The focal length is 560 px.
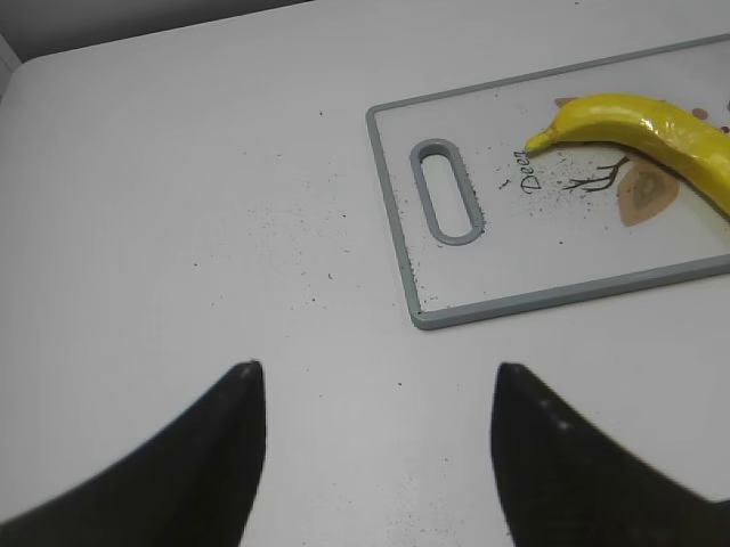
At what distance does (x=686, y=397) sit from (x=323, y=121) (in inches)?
13.76

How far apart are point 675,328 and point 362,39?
39.5cm

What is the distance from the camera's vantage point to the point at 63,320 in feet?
1.344

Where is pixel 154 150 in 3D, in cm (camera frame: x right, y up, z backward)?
(-19.4, 9.5, -50.8)

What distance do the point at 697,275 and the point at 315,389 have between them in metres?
0.255

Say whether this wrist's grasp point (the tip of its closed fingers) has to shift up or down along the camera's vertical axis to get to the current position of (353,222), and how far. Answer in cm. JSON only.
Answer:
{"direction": "up", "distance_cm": 5.8}

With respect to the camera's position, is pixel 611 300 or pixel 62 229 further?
pixel 62 229

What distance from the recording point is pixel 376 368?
1.171 feet

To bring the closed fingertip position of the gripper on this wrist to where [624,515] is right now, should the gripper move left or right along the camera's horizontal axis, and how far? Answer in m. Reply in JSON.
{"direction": "right", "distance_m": 0.028}

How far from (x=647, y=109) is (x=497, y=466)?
37.1 cm

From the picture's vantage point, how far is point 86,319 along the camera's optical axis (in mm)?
408

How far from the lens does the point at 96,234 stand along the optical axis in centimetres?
45.6

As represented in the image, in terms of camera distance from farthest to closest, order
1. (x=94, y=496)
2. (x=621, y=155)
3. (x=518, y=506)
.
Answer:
(x=621, y=155) > (x=518, y=506) > (x=94, y=496)

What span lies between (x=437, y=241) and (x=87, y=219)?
29.1cm

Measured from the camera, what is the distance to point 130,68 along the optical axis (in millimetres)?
588

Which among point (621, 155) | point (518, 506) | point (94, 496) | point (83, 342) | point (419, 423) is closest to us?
point (94, 496)

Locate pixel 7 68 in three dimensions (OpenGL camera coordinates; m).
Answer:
(-0.393, 0.204, -0.613)

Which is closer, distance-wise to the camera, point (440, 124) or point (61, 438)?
point (61, 438)

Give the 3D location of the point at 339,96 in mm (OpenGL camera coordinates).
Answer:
(-28, 148, -519)

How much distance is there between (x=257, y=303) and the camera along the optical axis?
0.397 meters

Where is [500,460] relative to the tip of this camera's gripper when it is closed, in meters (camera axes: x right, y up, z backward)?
(0.024, -0.008, 0.009)

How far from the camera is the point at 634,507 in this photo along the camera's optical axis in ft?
0.224

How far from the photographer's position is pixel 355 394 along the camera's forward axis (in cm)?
34.8

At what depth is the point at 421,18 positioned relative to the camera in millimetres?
574

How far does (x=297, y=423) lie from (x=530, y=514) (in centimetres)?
26.5

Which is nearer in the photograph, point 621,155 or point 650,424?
point 650,424

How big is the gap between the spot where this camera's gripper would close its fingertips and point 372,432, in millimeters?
225
